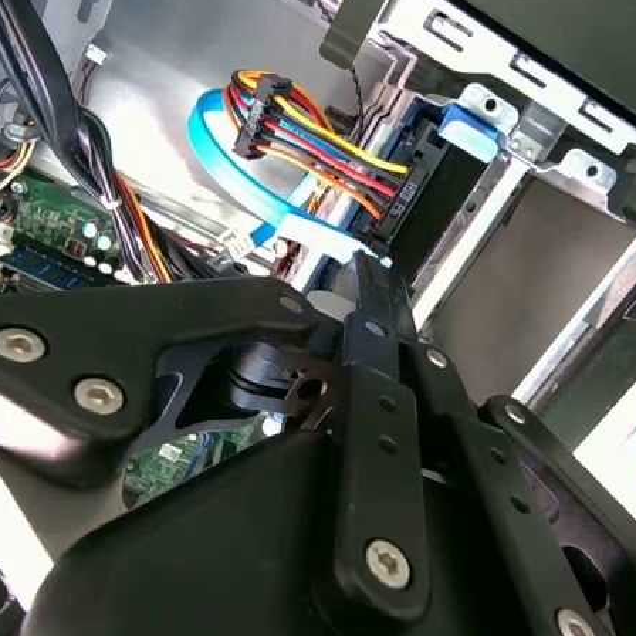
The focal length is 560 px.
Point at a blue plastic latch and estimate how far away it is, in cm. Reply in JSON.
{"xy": [463, 129], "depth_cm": 15.3}
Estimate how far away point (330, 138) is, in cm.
16.2
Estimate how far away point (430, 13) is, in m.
0.136
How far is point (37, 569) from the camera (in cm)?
6.3
